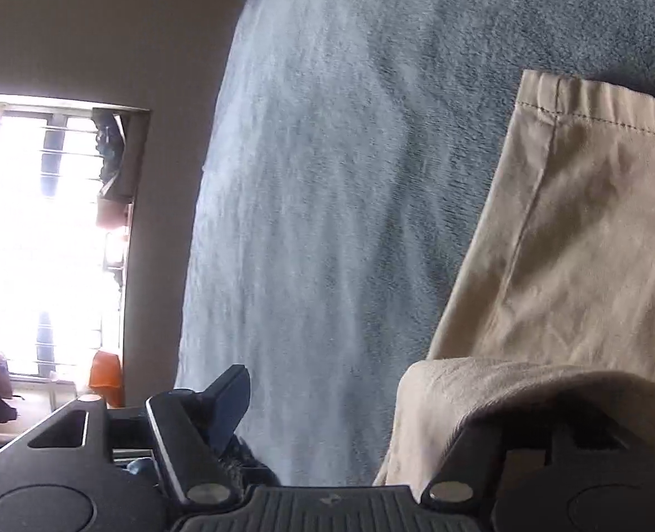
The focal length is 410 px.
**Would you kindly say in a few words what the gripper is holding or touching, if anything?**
A beige piece of clothing

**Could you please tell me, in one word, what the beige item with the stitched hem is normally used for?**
Wearing

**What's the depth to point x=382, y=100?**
27.8 centimeters

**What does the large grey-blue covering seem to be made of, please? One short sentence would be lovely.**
It seems to be made of soft, plush fabric.

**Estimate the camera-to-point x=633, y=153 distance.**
11.7 centimeters

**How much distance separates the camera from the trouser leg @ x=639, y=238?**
11.5 centimeters

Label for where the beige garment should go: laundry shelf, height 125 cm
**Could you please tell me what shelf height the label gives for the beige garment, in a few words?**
125 cm

